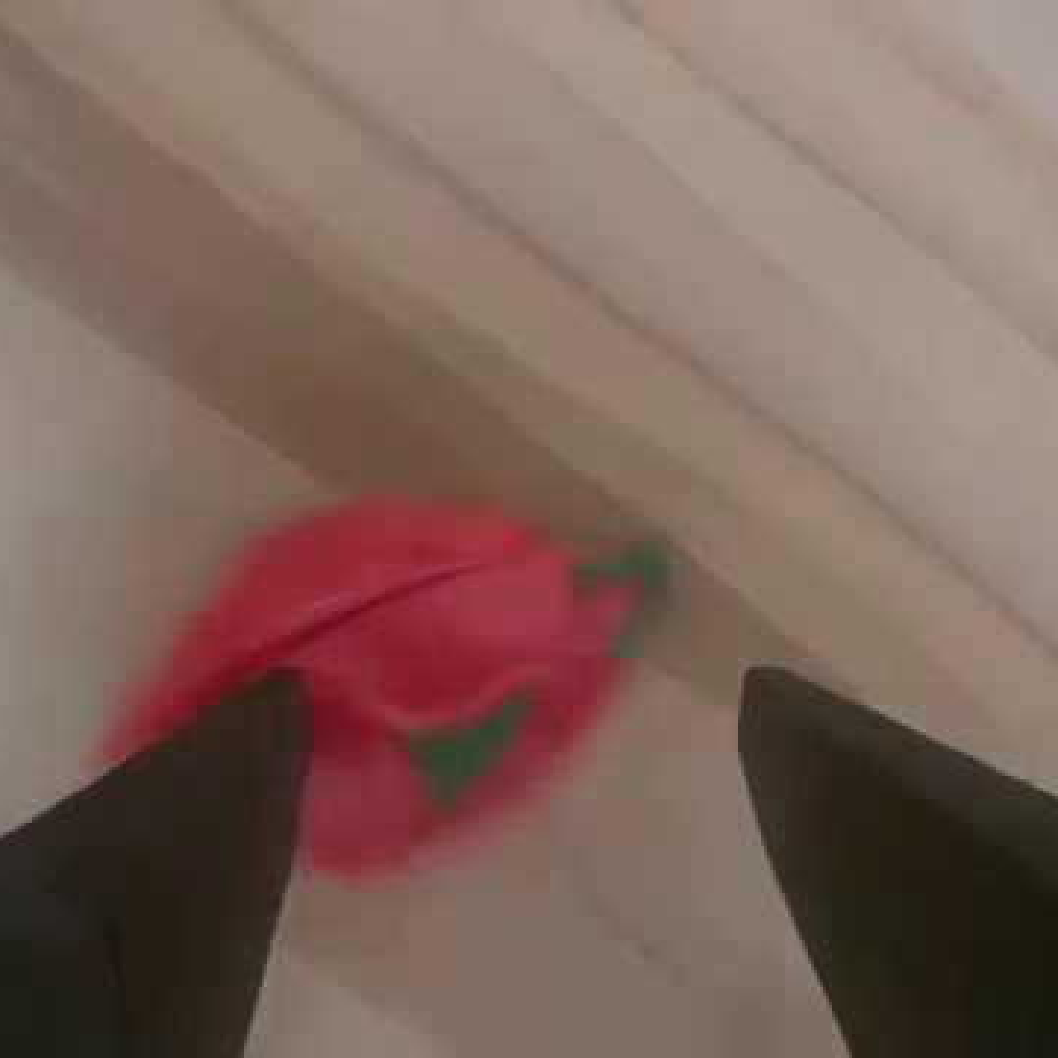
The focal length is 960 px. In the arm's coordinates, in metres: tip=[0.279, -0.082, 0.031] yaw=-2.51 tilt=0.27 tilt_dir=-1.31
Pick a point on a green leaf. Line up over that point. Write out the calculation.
Green leaf: at (465, 756)
Spot straight below the gripper: (505, 651)
Gap right in the image ≈ -0.005 m
Gap up in the image ≈ -0.016 m
Image right, in the arm's axes = (cos(yaw), sin(yaw)) = (cos(-2.51), sin(-2.51)) = (-0.807, -0.590)
Image up, in the arm's axes = (-sin(yaw), cos(yaw)) = (0.590, -0.807)
Move = gap right · image right + gap up · image up = -0.005 · (-0.807, -0.590) + (-0.016) · (0.590, -0.807) = (-0.005, 0.016) m
Target = tip + move = (0.279, -0.082) + (-0.005, 0.016) = (0.274, -0.066) m
Distance to move = √((-0.005)² + 0.016²) = 0.017 m
Lined up before moving (within 0.02 m)? 0.017 < 0.02, so yes
